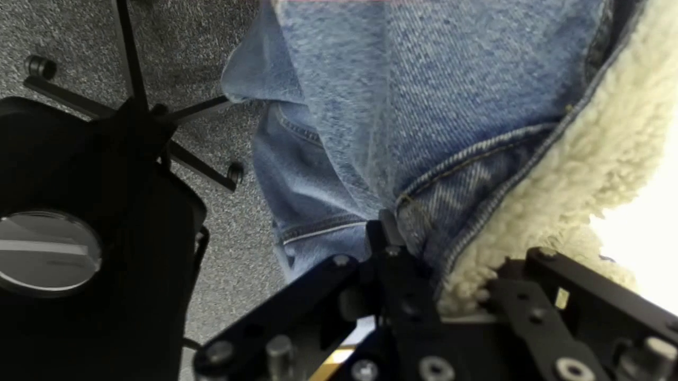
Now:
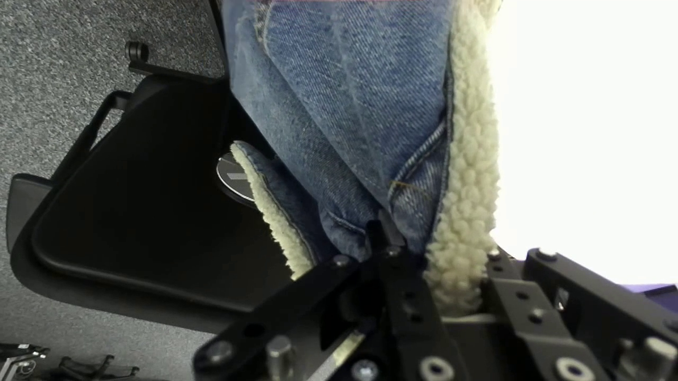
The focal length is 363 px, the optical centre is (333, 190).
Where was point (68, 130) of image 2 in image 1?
out of view
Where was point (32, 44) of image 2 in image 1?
out of view
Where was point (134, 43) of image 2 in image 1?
[38, 58]
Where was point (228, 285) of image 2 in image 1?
out of view
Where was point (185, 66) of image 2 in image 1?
[97, 93]
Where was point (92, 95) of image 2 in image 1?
out of view
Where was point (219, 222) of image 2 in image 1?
out of view
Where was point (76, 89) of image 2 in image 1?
out of view
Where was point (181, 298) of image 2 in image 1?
out of view
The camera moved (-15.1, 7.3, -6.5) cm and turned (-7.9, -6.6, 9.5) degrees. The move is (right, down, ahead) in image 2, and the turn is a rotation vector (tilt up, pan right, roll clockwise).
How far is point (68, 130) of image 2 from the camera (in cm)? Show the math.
Match in image 1: out of view, so can't triangulate
Depth by eye ≈ 137.8 cm
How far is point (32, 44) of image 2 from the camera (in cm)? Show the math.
Match in image 1: out of view, so can't triangulate
Depth by eye ≈ 113.5 cm
